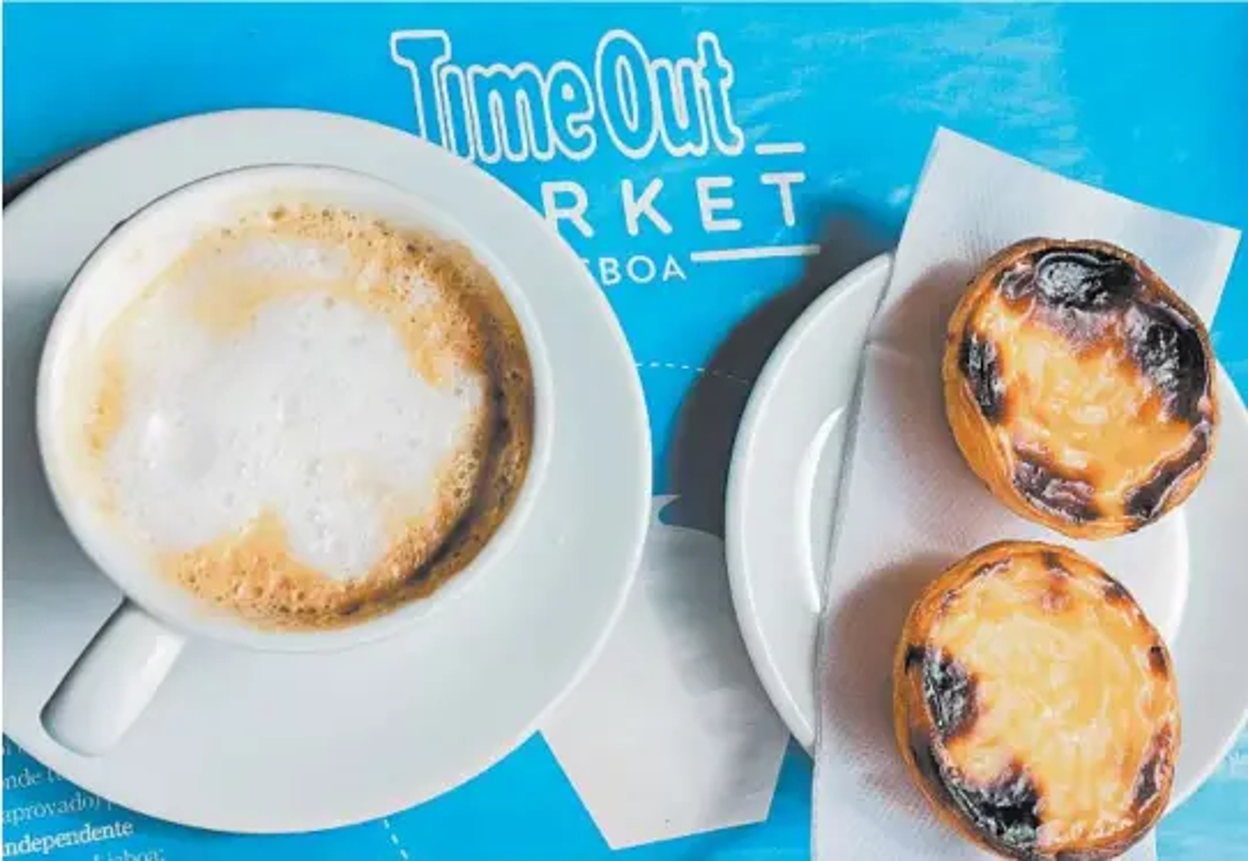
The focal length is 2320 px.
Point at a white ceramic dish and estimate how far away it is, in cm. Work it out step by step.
Location: (358, 691)
Endpoints: (288, 111), (351, 816)
Size in pixels = √((351 - 288)² + (816 - 111)²) = 708 px
Physical size ≈ 15.6 cm
Distance = focal length · physical size / size in pixels = 2320 · 15.6 / 708 = 51.1 cm
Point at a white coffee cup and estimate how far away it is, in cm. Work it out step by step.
Location: (143, 590)
Endpoints: (97, 751), (332, 171)
Size in pixels = √((332 - 97)² + (751 - 171)²) = 626 px
Physical size ≈ 12.7 cm
Distance = focal length · physical size / size in pixels = 2320 · 12.7 / 626 = 47.1 cm
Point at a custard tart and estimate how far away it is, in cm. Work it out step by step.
Location: (1081, 387)
Endpoints: (1009, 247), (1150, 521)
Size in pixels = √((1150 - 1009)² + (521 - 247)²) = 308 px
Physical size ≈ 7.3 cm
Distance = focal length · physical size / size in pixels = 2320 · 7.3 / 308 = 55.0 cm
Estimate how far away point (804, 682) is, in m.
0.540
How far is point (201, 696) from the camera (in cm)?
50.7
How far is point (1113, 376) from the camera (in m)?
0.554
